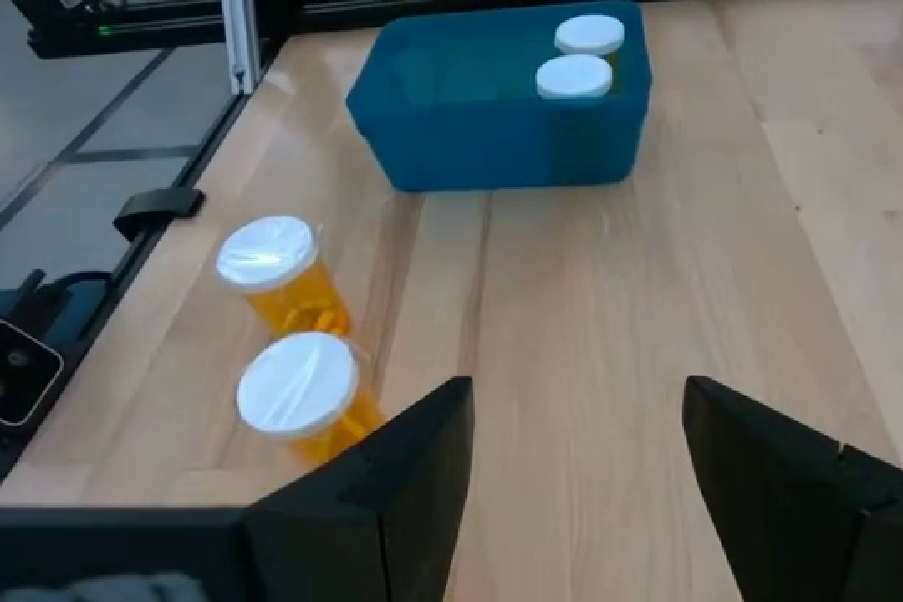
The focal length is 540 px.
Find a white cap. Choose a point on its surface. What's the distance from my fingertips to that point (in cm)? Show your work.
Where the fingertips would meet: pixel (578, 397), depth ≈ 10.9 cm
White cap: pixel (268, 251), depth ≈ 25.1 cm
Forward = object depth - fingertip depth = 25.1 - 10.9 = 14.2 cm
Right of the fingertips ≈ -13.0 cm
Down from the fingertips ≈ -4.3 cm
Total distance = √(forward² + right² + down²) = √(14.2² + (-13.0)² + (-4.3)²) = 19.7 cm
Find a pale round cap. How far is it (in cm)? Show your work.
Position in the image: (298, 378)
Edges: (240, 415), (354, 358)
Apparent size = √((354 - 240)² + (415 - 358)²) = 127 px
True size ≈ 4.5 cm
Distance from the camera = focal length · true size / apparent size = 540 · 4.5 / 127 = 19.1 cm
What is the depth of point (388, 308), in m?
0.309
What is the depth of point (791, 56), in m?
0.431
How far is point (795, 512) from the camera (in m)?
0.069
